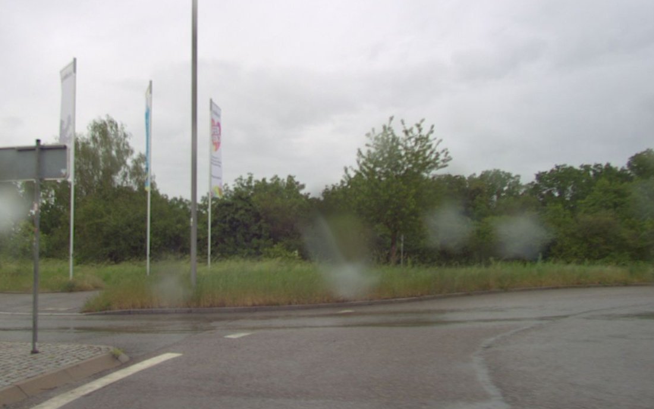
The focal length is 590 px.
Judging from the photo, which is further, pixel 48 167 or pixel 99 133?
pixel 99 133

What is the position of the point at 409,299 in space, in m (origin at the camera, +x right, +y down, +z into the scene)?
(2.03, 2.33, 15.38)

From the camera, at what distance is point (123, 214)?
38662 millimetres

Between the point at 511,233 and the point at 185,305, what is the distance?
150 feet

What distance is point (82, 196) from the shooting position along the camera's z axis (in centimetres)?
4724

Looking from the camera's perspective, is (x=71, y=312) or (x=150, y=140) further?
(x=150, y=140)

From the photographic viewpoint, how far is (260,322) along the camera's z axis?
11.7 meters

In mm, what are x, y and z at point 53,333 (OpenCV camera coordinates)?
(-4993, 2273, 10122)

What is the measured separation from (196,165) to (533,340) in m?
8.66

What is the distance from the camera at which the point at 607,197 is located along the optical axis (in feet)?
254

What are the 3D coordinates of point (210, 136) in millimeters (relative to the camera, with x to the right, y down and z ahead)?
(-5068, -2879, 25627)

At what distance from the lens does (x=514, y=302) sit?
1478cm

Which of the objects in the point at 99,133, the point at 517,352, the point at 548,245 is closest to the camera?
the point at 517,352

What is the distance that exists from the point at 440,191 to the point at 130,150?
3216cm

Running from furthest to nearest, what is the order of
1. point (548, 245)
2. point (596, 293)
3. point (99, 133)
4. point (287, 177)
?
point (287, 177), point (548, 245), point (99, 133), point (596, 293)

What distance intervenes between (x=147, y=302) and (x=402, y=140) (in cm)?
1931

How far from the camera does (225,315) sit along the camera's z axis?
42.9 feet

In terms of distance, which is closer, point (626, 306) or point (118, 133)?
point (626, 306)

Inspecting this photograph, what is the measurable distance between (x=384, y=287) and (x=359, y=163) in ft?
46.3

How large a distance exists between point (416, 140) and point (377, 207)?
132 inches

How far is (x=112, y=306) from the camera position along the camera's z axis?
13.3 m

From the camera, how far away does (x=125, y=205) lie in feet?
137

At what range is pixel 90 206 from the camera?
38.4m
